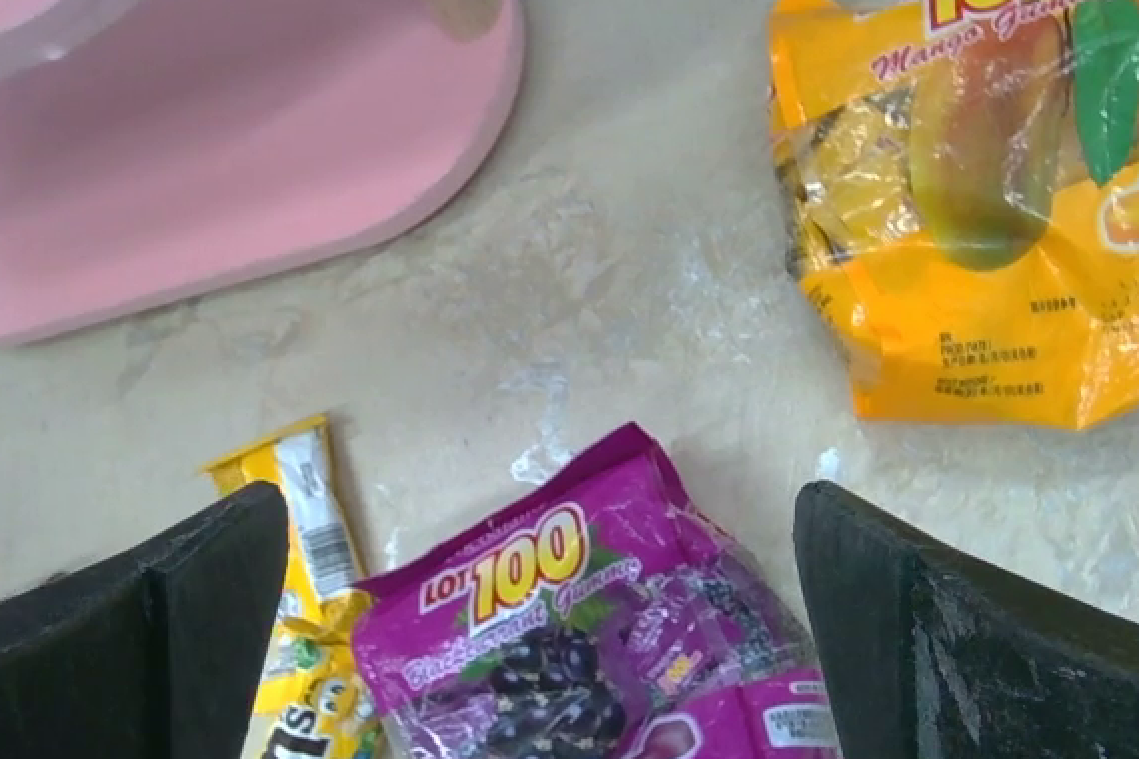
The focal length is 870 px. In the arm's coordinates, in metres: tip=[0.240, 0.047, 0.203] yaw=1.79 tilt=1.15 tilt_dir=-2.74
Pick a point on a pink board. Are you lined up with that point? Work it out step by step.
Pink board: pixel (270, 118)
Where the gripper would land if lowered straight down: (714, 551)
Offset right in the picture ≈ -0.208 m
Offset up in the picture ≈ 0.211 m
Picture right, in the arm's axes = (cos(yaw), sin(yaw)) = (cos(1.79), sin(1.79)) = (-0.217, 0.976)
Picture up, in the arm's axes = (-sin(yaw), cos(yaw)) = (-0.976, -0.217)
Move = offset right * picture right + offset up * picture up = -0.208 * (-0.217, 0.976) + 0.211 * (-0.976, -0.217) = (-0.161, -0.249) m
New position = tip + move = (0.240, 0.047) + (-0.161, -0.249) = (0.079, -0.202) m
Distance to move = sqrt((-0.161)^2 + (-0.249)^2) = 0.297 m
Lined up (within 0.02 m)? 0.297 >= 0.02, so no
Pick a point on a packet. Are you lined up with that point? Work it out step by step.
Packet: pixel (1054, 258)
Where the gripper would land if lowered straight down: (714, 551)
Offset right in the picture ≈ 0.108 m
Offset up in the picture ≈ 0.084 m
Picture right, in the arm's axes = (cos(yaw), sin(yaw)) = (cos(1.79), sin(1.79)) = (-0.217, 0.976)
Picture up, in the arm's axes = (-sin(yaw), cos(yaw)) = (-0.976, -0.217)
Move = offset right * picture right + offset up * picture up = 0.108 * (-0.217, 0.976) + 0.084 * (-0.976, -0.217) = (-0.105, 0.087) m
New position = tip + move = (0.240, 0.047) + (-0.105, 0.087) = (0.135, 0.134) m
Distance to move = sqrt((-0.105)^2 + 0.087^2) = 0.136 m
Lined up (within 0.02 m)? 0.136 >= 0.02, so no
